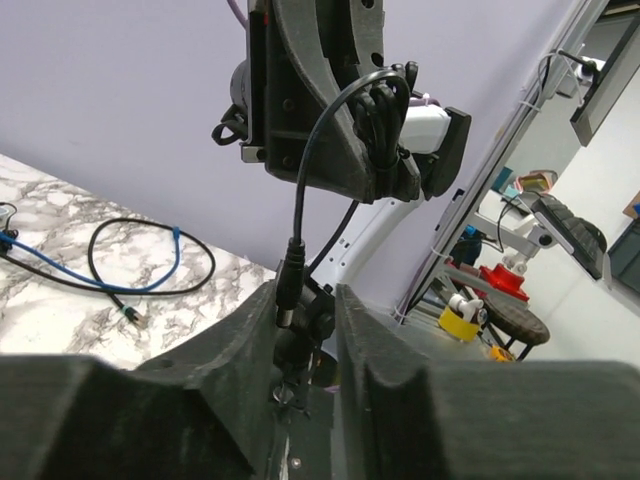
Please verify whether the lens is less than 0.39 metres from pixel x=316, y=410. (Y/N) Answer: N
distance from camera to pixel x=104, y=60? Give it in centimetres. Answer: approximately 73.3 centimetres
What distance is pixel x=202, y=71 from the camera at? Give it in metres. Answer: approximately 0.738 metres
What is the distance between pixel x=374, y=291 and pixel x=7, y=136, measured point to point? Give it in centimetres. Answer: approximately 83.9 centimetres
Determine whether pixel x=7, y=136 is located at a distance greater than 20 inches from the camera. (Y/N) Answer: Y
